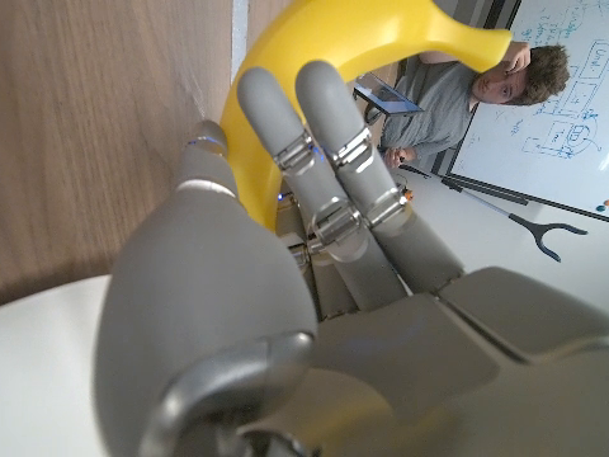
From the camera, how far is pixel (302, 192), in metres?
Answer: 0.10
From pixel (338, 29), how far is pixel (544, 220), in metres?
Answer: 2.32
How far are pixel (590, 282) and pixel (448, 94) from each other, in metres?
Answer: 1.53
Which is at a greater distance from the camera, pixel (544, 220) or pixel (448, 94)?
Answer: pixel (544, 220)
Let me check the distance from pixel (547, 32) to pixel (302, 192). In metres, please.
Answer: 1.98
Which is farther out, pixel (437, 81) or pixel (590, 282)?
Answer: pixel (590, 282)
When you look at this picture and think about how far things are from the camera, which would you say is nearer, pixel (547, 32) or pixel (338, 29)?
Answer: pixel (338, 29)
